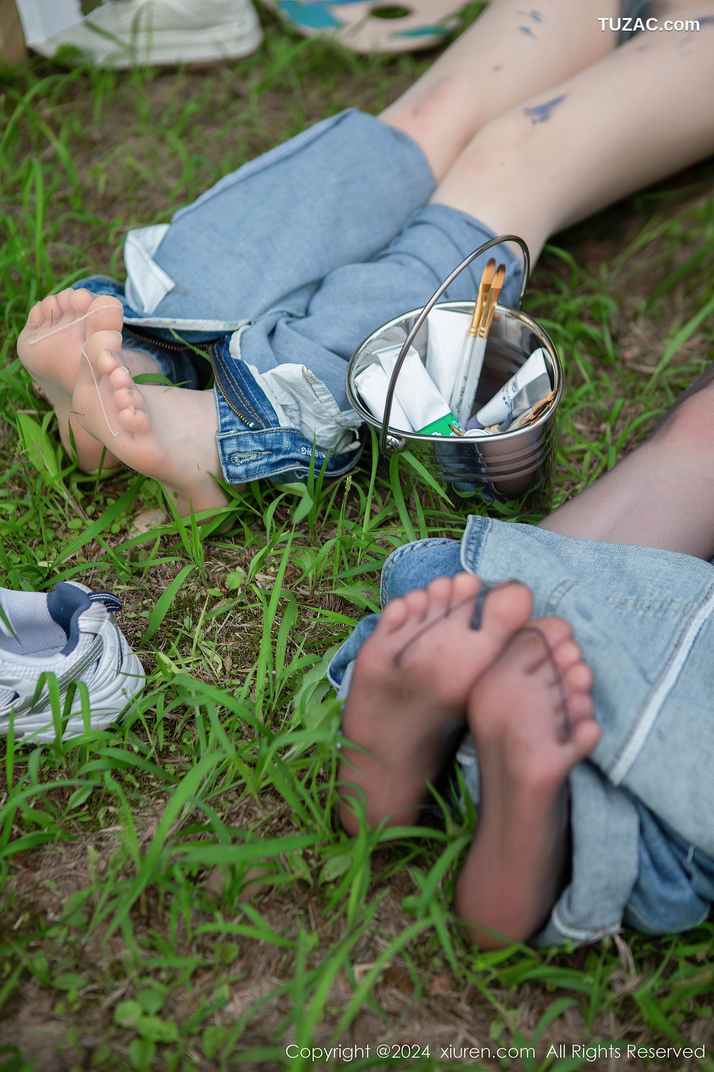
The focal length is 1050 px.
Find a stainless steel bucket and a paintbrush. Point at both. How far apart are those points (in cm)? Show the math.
Stainless steel bucket: at (475, 455), depth: about 78.3 cm
Paintbrush: at (480, 346), depth: about 83.8 cm
Offset in the image plane: about 9.2 cm
Depth offset = 83.8 - 78.3 = 5.5 cm
Straight-line distance = sqrt(offset in the image plane^2 + depth offset^2) = sqrt(9.2^2 + 5.5^2) = 10.7 cm
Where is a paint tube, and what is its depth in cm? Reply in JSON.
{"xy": [444, 346], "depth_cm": 84.4}
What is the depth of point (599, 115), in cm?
93.8
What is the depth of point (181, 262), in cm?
88.2
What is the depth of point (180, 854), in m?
0.70
